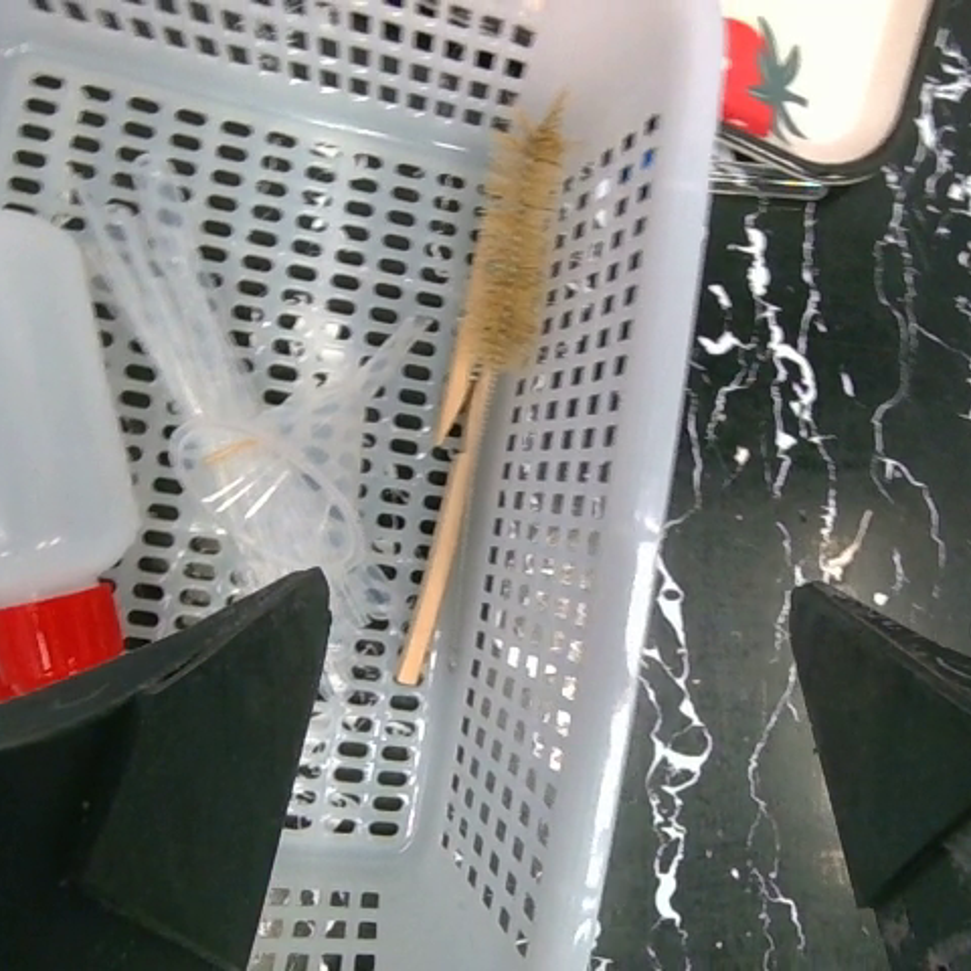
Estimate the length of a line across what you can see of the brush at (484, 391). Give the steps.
Actual size ~ 17.8 cm
Edges: (440, 611), (540, 121)
Size in pixels = sqrt((540 - 440)**2 + (611 - 121)**2) = 500 px
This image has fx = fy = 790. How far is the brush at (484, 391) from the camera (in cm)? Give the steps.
Distance from the camera = focal length * actual size / size in pixels = 790 * 17.8 / 500 = 28.1 cm
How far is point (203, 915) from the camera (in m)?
0.097
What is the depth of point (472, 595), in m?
0.300
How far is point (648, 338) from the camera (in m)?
0.219
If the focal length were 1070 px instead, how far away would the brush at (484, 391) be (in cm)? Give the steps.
Distance from the camera = focal length * actual size / size in pixels = 1070 * 17.8 / 500 = 38.1 cm
